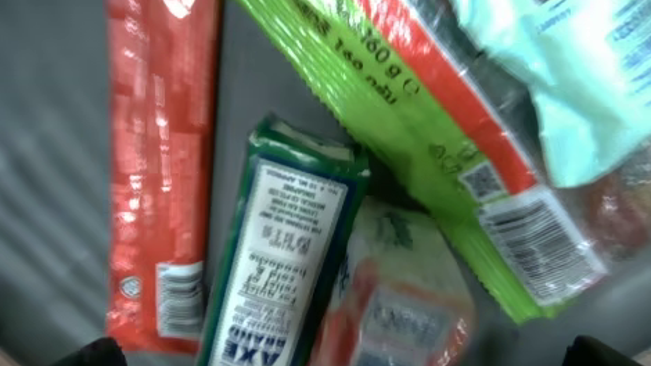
Depth order question: does the spot at (283, 326) come after the spot at (144, 304) going away from the camera? Return JSON. Answer: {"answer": false}
Please compare the spot at (18, 208) and the spot at (586, 216) and say which is nearer to the camera. Return JSON. Answer: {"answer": "spot at (586, 216)"}
What depth would a depth sensor at the camera report for the spot at (619, 197) in inches? Return JSON. Answer: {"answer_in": 4.4}
Tell me how far into the scene the spot at (294, 137) sits, measured from the camera. Measure in inches. Return JSON. Answer: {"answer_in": 4.7}
Please tell me the depth of the spot at (250, 341) as seen from the camera. Measure in inches. Return JSON. Answer: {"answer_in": 4.9}
Distance from the spot at (283, 326) to the spot at (619, 197) in inches? Return JSON. Answer: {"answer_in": 3.8}
The spot at (144, 304) is how far from the spot at (18, 208) in inches? Return JSON. Answer: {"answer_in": 2.1}
Determine the distance from the spot at (250, 341) to the spot at (294, 137). Measure in inches. Return JSON. Answer: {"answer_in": 2.3}
